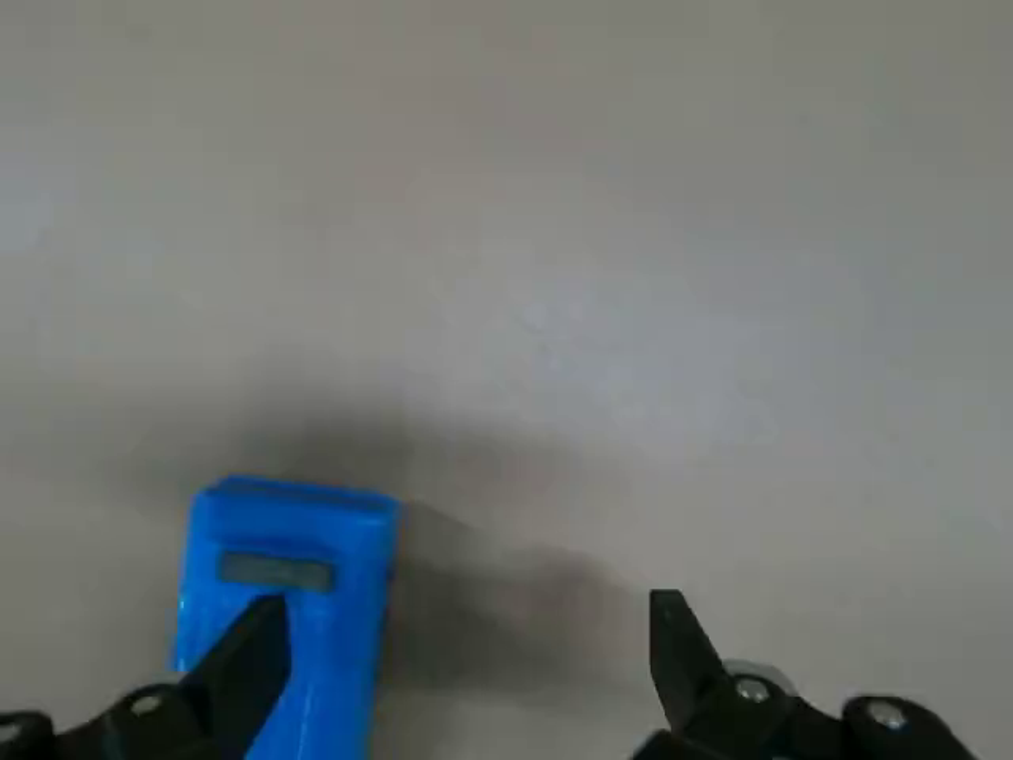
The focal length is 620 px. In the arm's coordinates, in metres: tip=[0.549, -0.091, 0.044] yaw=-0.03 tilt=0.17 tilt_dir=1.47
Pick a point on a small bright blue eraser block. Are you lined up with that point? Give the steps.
Small bright blue eraser block: at (314, 545)
Where the gripper would land: (480, 560)
Error right in the image: about -0.043 m
Error up in the image: about 0.012 m
Image right, in the arm's axes = (cos(yaw), sin(yaw)) = (cos(-0.03), sin(-0.03)) = (1.000, -0.030)
Image up, in the arm's axes = (-sin(yaw), cos(yaw)) = (0.030, 1.000)
Move = error right * image right + error up * image up = -0.043 * (1.000, -0.030) + 0.012 * (0.030, 1.000) = (-0.043, 0.013) m
Goal = tip + move = (0.549, -0.091) + (-0.043, 0.013) = (0.506, -0.078) m
Distance to move = sqrt((-0.043)^2 + 0.013^2) = 0.045 m
Lined up (within 0.02 m)? 0.045 >= 0.02, so no
